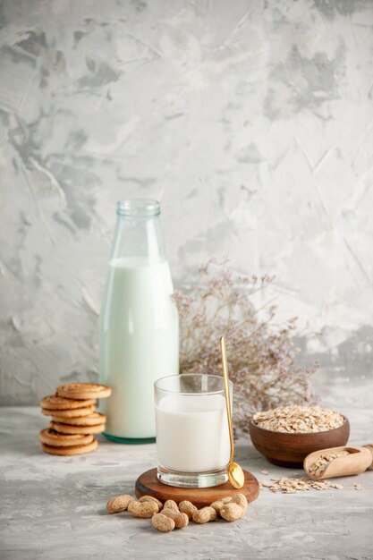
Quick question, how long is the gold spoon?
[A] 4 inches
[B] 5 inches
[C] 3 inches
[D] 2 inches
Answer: B
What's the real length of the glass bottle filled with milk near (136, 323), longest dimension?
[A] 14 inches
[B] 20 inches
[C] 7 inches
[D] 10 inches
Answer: D
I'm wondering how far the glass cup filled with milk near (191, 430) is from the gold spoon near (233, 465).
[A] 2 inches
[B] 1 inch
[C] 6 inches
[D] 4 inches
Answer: A
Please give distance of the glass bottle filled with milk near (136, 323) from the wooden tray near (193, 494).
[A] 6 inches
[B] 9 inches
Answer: B
